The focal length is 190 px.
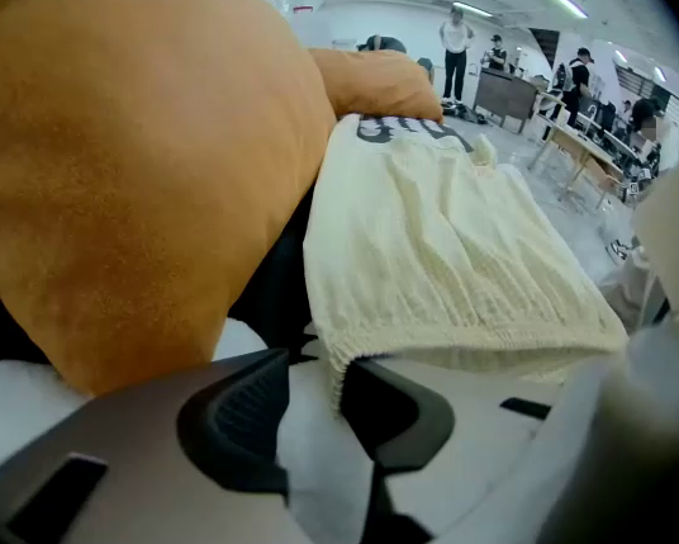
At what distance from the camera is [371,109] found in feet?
1.443

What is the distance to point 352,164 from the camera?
21.8cm

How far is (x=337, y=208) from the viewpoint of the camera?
16.6 centimetres

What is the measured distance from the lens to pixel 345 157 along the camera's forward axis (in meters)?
0.220

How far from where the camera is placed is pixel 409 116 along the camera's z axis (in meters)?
0.463

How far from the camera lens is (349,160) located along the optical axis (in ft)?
0.721

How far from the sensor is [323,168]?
0.630 feet

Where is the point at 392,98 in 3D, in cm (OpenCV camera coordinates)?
(16.5, -47.9, 41.6)

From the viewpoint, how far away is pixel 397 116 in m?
0.456

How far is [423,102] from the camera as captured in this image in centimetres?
43.7
